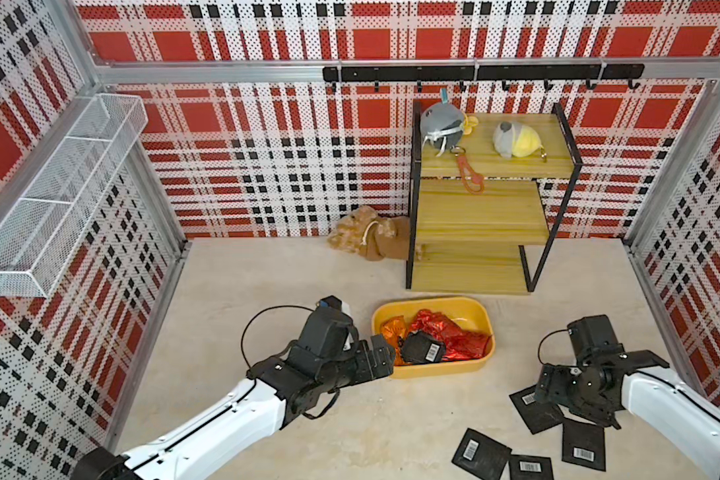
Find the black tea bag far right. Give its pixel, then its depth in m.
(583, 444), 0.897 m
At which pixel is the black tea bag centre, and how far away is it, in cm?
(484, 457), 88.5 cm
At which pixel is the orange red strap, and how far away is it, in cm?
(474, 181), 86.5 cm
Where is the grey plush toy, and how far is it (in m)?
(442, 125), 0.867 m
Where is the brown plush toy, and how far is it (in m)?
(377, 238), 1.111 m
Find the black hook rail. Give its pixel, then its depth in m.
(505, 73), 0.902 m
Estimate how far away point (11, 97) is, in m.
0.738
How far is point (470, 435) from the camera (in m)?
0.912
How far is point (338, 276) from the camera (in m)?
1.156
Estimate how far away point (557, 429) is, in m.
0.919
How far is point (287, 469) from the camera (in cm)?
86.2
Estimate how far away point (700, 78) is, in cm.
93.9
